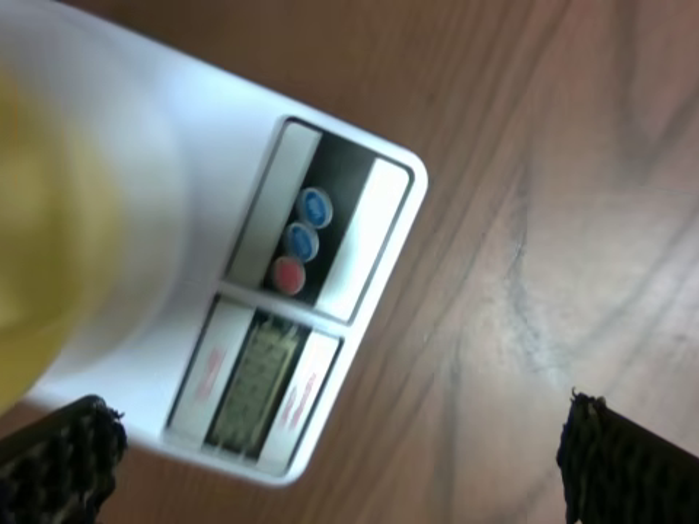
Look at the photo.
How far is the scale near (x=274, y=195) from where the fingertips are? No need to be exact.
11 centimeters
